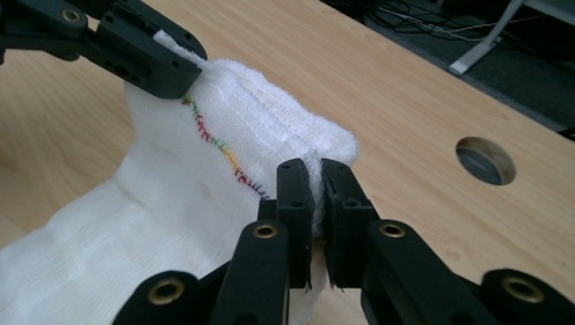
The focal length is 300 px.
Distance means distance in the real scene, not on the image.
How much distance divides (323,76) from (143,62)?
19.2 centimetres

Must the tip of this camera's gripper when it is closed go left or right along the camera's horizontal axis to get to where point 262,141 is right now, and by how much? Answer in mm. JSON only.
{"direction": "left", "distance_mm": 17}

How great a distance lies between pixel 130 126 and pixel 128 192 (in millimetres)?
65

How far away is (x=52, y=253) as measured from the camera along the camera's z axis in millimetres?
158

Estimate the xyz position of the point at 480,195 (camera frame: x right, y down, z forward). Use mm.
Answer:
(148, 26, 223)

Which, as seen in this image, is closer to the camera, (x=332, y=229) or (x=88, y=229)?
(x=332, y=229)

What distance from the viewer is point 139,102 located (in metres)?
0.14

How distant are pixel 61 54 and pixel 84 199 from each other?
102mm

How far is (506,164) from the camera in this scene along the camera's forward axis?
251mm

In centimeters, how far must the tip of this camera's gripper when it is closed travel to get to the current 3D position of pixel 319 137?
1.7

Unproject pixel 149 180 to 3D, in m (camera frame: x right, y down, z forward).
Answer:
(-0.079, 0.011, 0.170)

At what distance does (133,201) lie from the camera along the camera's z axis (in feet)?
0.58

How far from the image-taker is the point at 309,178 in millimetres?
97

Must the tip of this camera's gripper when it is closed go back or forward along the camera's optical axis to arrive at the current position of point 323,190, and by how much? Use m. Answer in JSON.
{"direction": "back", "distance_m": 0.019}

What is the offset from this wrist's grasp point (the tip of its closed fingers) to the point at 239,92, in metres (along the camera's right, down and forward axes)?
(-0.028, -0.035, 0.008)

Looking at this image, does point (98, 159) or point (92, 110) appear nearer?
point (98, 159)

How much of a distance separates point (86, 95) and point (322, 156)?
220mm

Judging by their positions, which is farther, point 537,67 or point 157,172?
point 537,67

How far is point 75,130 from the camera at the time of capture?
0.698ft

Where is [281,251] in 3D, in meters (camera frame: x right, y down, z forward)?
(-0.001, 0.019, 0.061)

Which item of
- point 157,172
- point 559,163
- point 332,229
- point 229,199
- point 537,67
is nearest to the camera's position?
point 332,229

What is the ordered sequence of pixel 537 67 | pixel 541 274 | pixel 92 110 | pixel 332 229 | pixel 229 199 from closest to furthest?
pixel 332 229 → pixel 229 199 → pixel 541 274 → pixel 92 110 → pixel 537 67

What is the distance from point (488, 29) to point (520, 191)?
6.282 ft

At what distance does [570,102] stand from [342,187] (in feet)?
6.36

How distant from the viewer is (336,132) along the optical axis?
11.9cm

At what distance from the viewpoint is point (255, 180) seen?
105 millimetres

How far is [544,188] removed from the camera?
233 millimetres
